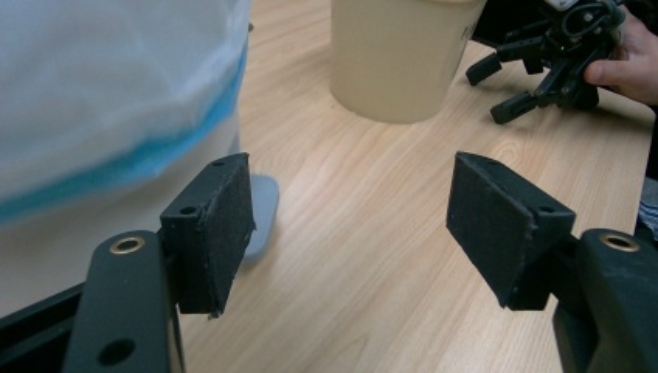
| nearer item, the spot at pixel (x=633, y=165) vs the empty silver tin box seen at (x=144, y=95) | Not in this picture |
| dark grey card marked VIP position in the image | Not in frame |
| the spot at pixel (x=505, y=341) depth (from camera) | 21.3 centimetres |
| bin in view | Yep |
